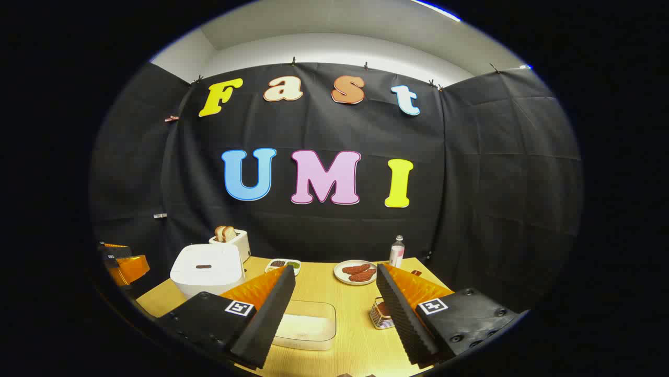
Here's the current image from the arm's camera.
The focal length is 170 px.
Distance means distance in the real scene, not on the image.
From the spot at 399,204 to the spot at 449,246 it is 19.3 inches.
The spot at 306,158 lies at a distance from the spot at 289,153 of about 3.7 inches.
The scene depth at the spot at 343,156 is 33.4 inches.
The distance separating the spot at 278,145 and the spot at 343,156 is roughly 13.4 inches.
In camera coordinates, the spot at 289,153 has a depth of 31.9 inches.
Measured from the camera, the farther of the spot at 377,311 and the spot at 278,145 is the spot at 278,145.
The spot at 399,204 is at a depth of 35.9 inches.
